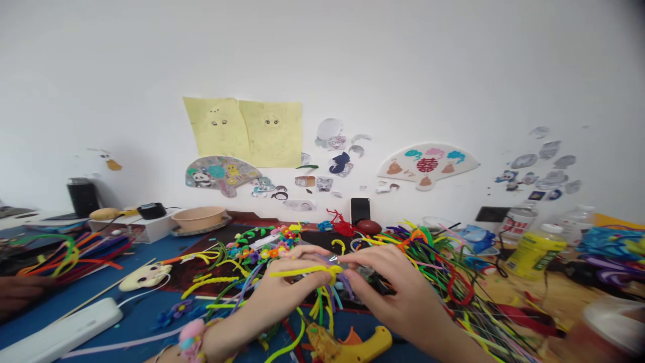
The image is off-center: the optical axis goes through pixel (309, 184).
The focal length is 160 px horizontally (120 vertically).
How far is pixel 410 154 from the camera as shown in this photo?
562mm

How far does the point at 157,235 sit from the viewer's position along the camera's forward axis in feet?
1.844

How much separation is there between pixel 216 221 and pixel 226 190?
0.562 feet

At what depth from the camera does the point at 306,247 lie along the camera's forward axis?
9.44 inches

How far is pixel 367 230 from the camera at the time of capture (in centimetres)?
55.3

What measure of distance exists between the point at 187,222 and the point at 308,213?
18.11 inches

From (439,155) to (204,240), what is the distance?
2.919 feet

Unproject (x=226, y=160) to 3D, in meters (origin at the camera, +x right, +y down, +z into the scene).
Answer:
(-0.329, -0.128, 0.628)

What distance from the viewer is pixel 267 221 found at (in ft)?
2.334

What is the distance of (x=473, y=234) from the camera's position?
54.5 cm

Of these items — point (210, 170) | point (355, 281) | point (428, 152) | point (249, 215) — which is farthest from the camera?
point (249, 215)

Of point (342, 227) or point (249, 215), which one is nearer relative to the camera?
point (342, 227)

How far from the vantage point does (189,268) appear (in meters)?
0.418

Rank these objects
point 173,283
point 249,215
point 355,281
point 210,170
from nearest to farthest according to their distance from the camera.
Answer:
point 355,281 → point 173,283 → point 210,170 → point 249,215

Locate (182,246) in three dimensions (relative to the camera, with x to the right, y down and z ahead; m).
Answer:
(-0.421, 0.264, 0.523)

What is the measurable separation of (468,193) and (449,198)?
0.071m

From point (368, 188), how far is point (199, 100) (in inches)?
28.86

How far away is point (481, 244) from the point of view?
20.86 inches

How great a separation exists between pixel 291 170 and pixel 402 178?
1.392 ft

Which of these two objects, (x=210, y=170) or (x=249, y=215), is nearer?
(x=210, y=170)

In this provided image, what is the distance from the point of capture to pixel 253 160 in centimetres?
61.9

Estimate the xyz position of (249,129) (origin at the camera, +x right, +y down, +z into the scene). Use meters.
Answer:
(-0.221, -0.264, 0.572)
